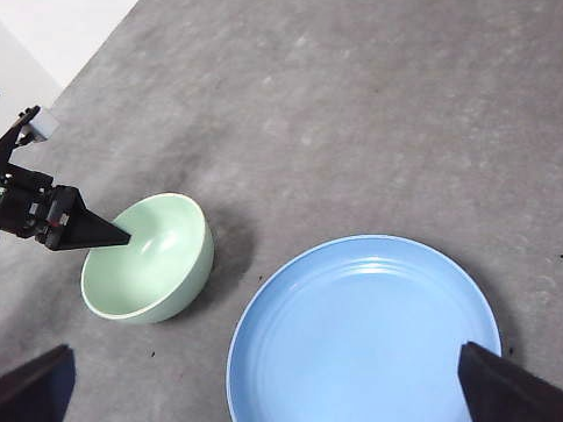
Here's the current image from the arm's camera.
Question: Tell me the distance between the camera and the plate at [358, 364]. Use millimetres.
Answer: 389 mm

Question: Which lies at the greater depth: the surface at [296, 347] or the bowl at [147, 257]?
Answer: the bowl at [147, 257]

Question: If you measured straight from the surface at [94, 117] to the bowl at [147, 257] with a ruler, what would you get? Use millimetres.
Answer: 347 mm

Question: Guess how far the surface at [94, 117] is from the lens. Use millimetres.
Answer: 794 mm

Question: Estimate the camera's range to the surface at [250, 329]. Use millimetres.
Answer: 424 mm

